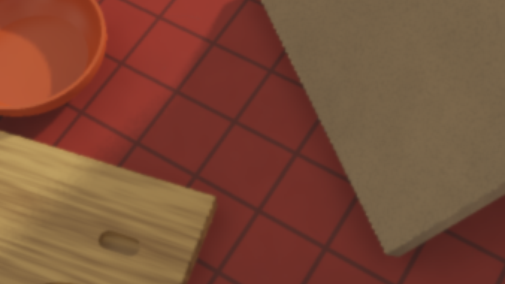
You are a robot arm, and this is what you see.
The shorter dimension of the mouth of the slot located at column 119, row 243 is 0.9cm.
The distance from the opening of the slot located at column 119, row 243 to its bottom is 0.5cm.
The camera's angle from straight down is 29°.
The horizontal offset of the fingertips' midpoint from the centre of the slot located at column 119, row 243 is 10.5cm.
